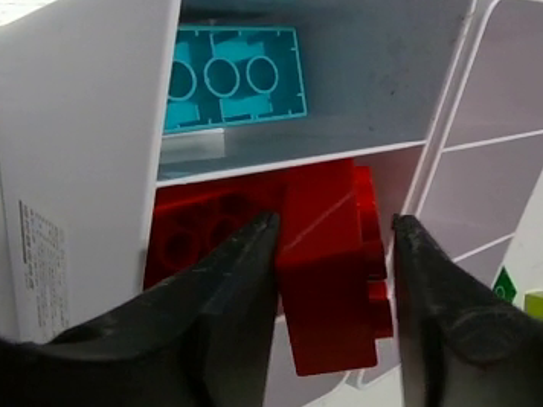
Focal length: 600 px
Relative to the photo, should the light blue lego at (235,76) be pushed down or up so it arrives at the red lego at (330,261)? down
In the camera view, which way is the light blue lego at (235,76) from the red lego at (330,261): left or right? left
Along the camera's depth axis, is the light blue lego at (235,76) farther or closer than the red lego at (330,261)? farther
